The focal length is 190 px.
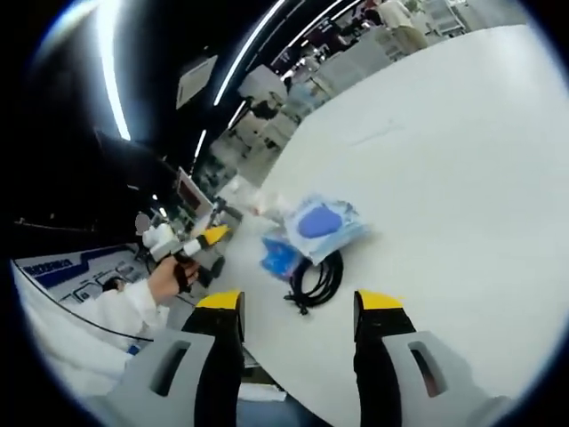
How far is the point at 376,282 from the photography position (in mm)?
221

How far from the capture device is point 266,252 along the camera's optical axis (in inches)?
20.12

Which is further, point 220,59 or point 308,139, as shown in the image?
point 220,59

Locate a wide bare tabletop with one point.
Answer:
(463, 160)

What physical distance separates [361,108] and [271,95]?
3.71 metres

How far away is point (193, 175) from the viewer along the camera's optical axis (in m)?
4.78

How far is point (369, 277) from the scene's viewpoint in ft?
0.77

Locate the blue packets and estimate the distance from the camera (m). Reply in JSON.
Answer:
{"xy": [281, 256], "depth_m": 0.390}

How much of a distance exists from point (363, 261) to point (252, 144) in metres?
5.13

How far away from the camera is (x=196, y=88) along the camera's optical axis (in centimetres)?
278.8

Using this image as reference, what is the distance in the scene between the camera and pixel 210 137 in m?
4.54

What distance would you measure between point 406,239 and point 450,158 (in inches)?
6.06

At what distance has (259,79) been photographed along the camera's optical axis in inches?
140.04

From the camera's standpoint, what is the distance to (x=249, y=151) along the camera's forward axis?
497.9 cm

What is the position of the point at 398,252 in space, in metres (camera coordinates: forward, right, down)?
(0.220, 0.140, 0.059)

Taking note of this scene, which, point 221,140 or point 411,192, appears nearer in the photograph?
point 411,192

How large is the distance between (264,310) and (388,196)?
0.34m

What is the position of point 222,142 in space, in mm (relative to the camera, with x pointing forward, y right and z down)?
(4753, -2005, -1832)

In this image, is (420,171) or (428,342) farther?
(420,171)

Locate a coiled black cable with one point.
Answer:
(316,277)
